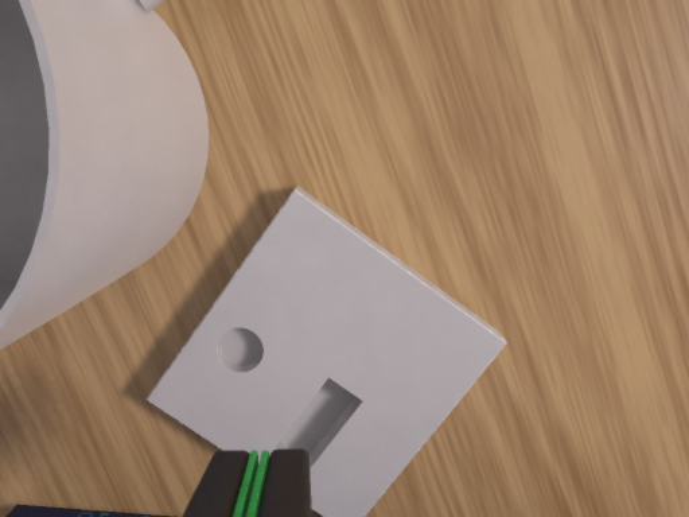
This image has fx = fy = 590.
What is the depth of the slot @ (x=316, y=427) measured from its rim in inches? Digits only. 0.4
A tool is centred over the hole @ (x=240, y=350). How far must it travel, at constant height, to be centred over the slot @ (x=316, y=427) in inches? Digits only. 1.2
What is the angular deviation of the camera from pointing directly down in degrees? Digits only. 11
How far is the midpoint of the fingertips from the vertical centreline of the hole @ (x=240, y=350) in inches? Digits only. 0.7
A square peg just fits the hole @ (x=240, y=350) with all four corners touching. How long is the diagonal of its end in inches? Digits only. 0.5
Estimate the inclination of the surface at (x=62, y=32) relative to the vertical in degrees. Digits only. 0
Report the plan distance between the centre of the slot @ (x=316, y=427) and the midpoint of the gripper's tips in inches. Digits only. 0.7
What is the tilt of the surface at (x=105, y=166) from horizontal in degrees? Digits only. 90
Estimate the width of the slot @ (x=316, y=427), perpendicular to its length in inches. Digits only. 0.5
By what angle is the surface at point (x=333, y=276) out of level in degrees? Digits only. 0
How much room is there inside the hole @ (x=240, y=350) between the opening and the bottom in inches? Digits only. 0.2
